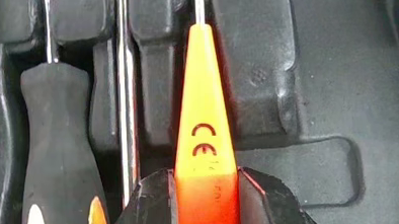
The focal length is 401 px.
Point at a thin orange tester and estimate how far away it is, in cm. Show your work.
Position in the image: (205, 222)
Edges: (175, 177), (237, 177)
Apparent size = 237 - 175 = 62 px
Real size ~ 1.5 cm
Depth = focal length * real size / apparent size = 401 * 1.5 / 62 = 9.7 cm
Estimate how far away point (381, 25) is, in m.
0.11
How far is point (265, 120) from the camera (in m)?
0.10
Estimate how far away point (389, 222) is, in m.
0.10
